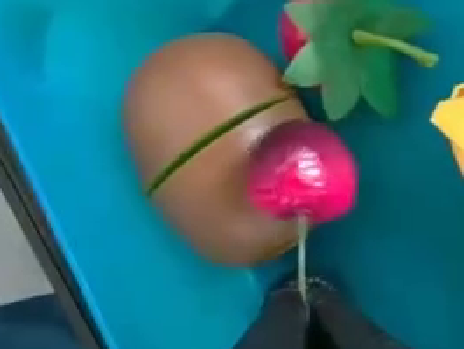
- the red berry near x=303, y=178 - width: 2.3 cm
